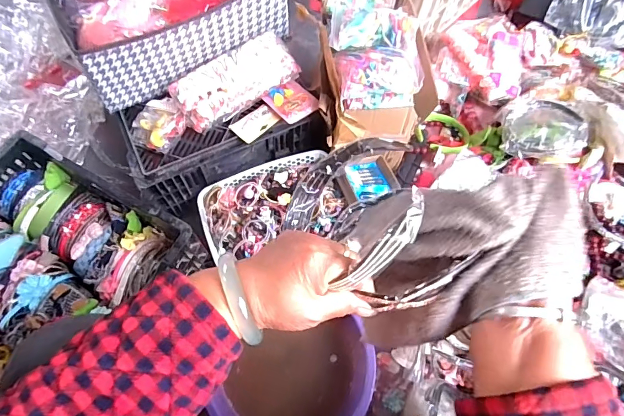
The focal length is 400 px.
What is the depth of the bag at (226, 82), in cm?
75.4
